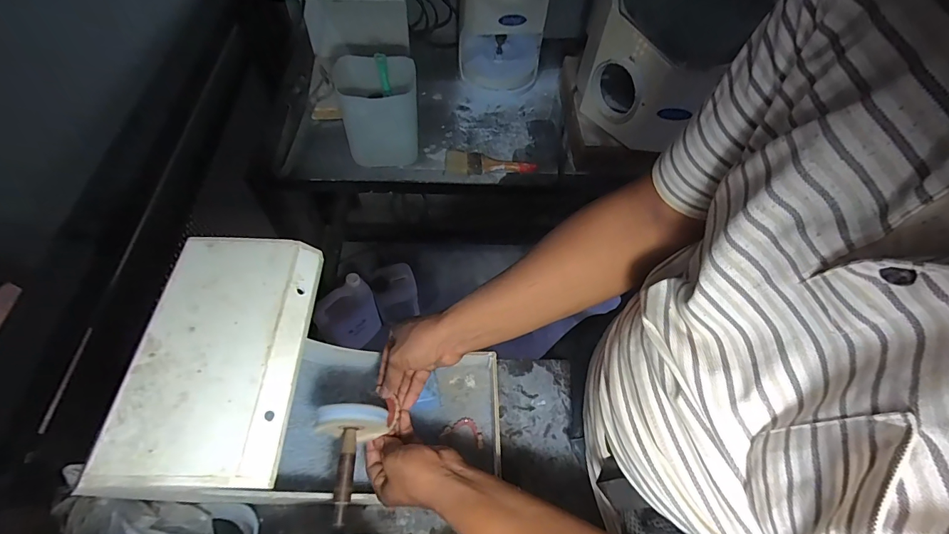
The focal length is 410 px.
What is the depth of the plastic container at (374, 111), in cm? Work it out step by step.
Opposite edges: (375, 54), (375, 167)
Actual span across the line of sight ≈ 23.3 cm
Apparent span = 167 - 54 = 113 px
Depth = focal length * actual span / apparent span = 410 * 23.3 / 113 = 84.5 cm
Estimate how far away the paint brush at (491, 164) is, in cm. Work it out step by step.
Opposite edges: (444, 160), (535, 170)
Actual span across the line of sight ≈ 20.2 cm
Apparent span = sqrt((535 - 444)^2 + (170 - 160)^2) = 92 px
Depth = focal length * actual span / apparent span = 410 * 20.2 / 92 = 90.0 cm
